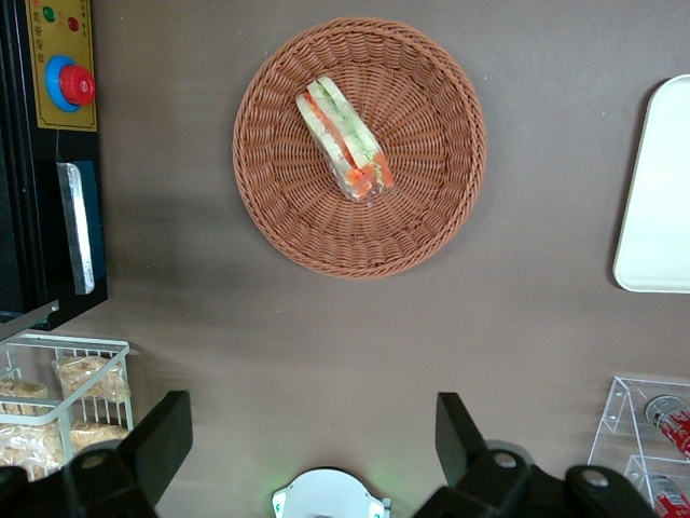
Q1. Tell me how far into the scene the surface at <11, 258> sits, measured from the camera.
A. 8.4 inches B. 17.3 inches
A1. B.

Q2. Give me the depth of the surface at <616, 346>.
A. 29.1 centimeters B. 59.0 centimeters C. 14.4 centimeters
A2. B.

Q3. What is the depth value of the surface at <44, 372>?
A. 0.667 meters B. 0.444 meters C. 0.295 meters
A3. A.

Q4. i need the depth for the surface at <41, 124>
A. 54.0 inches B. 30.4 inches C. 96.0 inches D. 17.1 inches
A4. D.

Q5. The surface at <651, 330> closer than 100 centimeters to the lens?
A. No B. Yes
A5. B.

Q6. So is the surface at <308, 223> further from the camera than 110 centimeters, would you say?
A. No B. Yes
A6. A.

